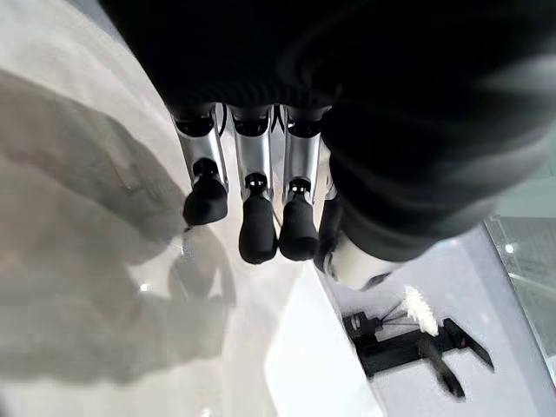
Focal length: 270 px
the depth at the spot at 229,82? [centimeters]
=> 7 centimeters
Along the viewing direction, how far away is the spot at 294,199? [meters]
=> 0.14 meters
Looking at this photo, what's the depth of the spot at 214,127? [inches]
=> 5 inches
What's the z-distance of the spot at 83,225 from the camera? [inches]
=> 5 inches
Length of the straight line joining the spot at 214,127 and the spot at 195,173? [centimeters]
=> 2 centimeters
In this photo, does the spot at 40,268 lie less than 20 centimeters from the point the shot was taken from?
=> yes
